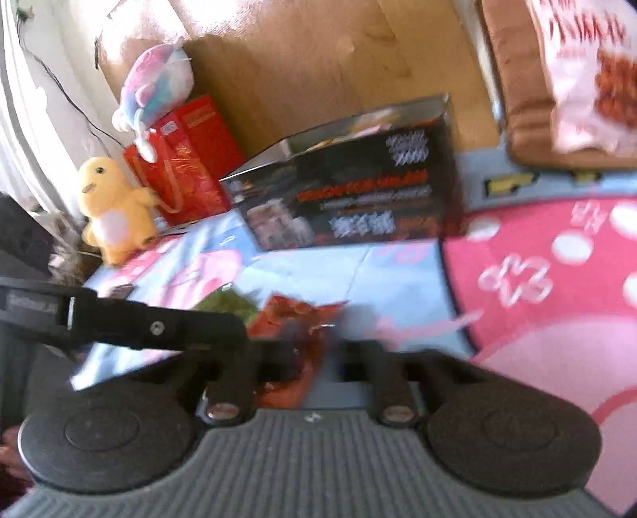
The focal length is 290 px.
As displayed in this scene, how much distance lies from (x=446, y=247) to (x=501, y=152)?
190mm

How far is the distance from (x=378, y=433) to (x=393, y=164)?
181mm

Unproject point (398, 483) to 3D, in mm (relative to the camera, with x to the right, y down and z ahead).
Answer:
(15, 38, 37)

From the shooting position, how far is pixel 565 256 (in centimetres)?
14.3

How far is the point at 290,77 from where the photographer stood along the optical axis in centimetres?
40.0

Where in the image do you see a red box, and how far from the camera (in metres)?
(187, 159), 0.456 metres

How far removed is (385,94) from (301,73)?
130mm

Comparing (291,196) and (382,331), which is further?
(291,196)

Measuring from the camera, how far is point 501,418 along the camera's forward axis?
46mm

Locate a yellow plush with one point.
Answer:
(114, 207)

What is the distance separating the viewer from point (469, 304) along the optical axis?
158 millimetres

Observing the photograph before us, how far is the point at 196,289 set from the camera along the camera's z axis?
0.311m

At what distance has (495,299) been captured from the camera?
15.1cm

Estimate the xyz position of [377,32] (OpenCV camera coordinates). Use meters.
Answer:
(0.088, -0.289, 0.298)

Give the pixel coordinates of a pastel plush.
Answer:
(155, 88)

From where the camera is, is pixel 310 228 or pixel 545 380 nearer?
pixel 545 380

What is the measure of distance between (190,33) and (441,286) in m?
0.566

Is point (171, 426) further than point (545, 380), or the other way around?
point (545, 380)

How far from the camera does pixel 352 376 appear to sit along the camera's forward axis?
0.089 m

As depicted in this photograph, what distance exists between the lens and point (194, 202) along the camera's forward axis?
20.50 inches
